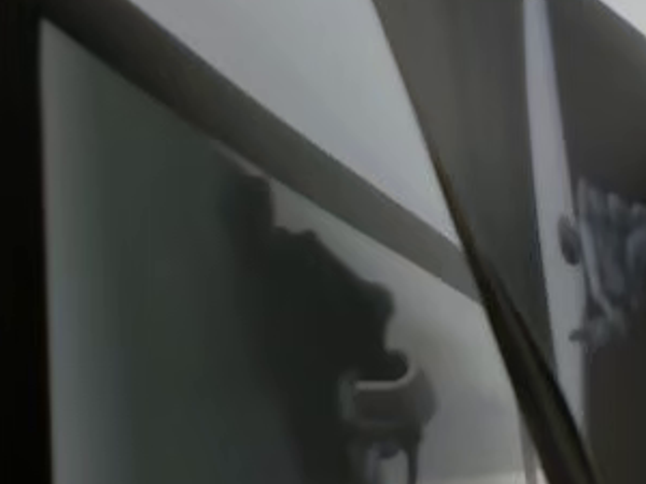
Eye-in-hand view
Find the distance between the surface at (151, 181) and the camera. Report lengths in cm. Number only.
20.4
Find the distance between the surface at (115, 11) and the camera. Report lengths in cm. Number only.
22.6
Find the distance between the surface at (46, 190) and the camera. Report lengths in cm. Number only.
17.9
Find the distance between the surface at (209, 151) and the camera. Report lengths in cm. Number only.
22.3
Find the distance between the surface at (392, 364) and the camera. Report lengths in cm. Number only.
28.9
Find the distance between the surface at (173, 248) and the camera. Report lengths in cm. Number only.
20.6
